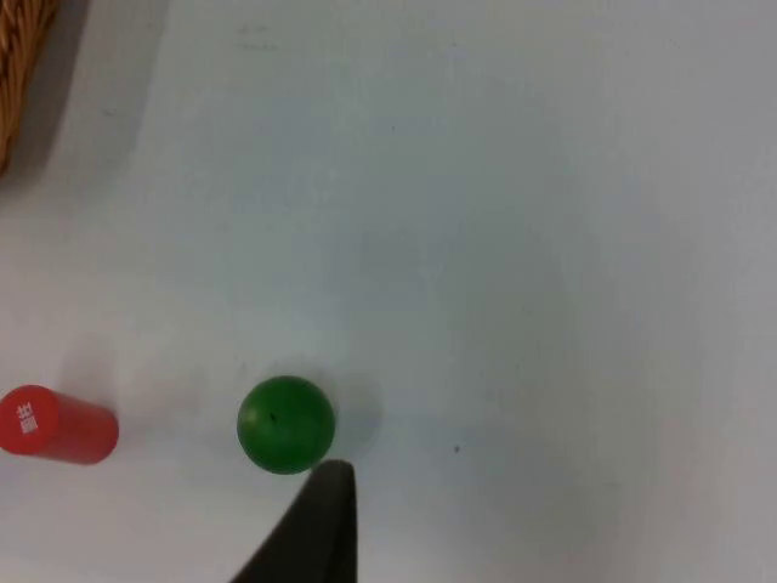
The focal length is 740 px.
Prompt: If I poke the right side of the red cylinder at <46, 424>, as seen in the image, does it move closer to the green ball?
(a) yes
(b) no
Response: (b)

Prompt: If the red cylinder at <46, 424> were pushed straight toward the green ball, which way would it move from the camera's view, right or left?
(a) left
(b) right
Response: (b)

